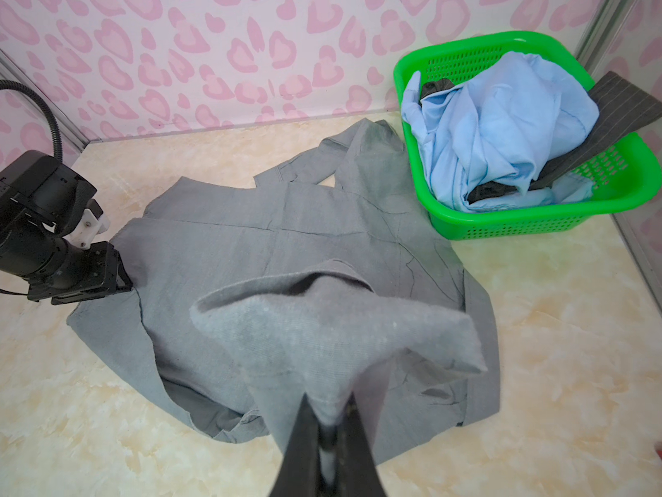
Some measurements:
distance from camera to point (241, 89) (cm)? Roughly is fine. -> roughly 63 centimetres
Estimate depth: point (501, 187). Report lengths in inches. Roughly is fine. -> roughly 15 inches
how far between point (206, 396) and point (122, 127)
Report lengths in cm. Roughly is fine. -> roughly 74 centimetres
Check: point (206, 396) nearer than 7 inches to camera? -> no
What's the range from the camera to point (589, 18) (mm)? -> roughly 478 millimetres
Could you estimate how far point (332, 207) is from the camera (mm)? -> roughly 471 millimetres
